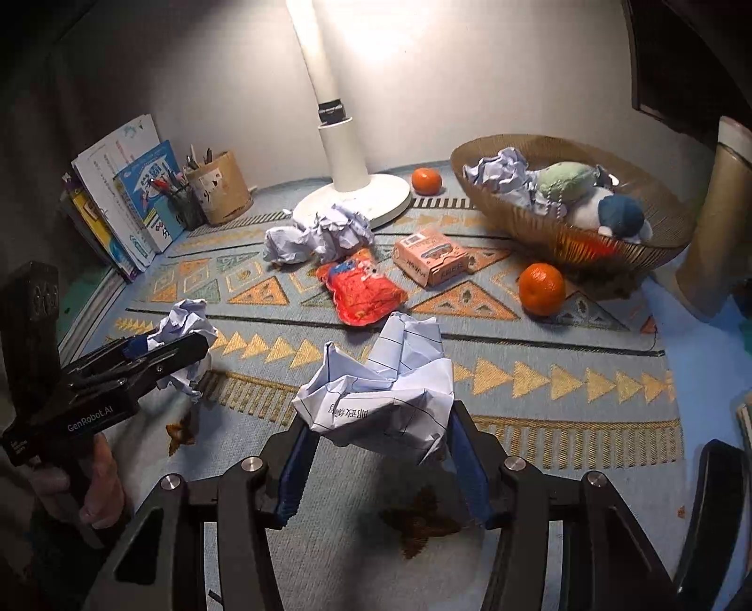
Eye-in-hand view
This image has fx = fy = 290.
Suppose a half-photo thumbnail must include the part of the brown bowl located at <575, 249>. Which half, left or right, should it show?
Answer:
right
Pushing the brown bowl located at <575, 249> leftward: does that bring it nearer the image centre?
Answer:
yes
